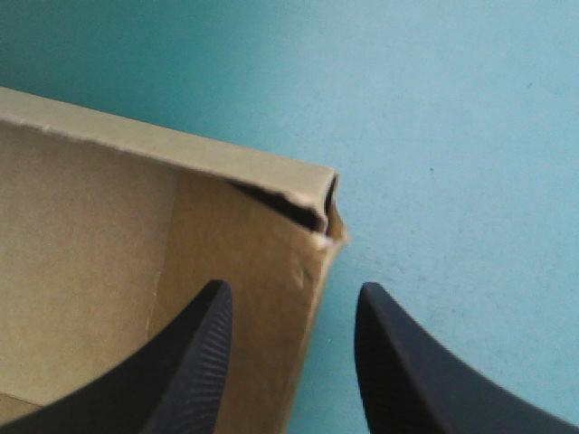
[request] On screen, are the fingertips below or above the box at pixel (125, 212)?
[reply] below
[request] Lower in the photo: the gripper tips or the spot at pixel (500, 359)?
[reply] the spot at pixel (500, 359)
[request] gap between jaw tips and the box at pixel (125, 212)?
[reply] 0.181 metres
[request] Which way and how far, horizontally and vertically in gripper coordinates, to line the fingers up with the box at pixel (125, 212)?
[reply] left by 0.100 metres, then down by 0.032 metres
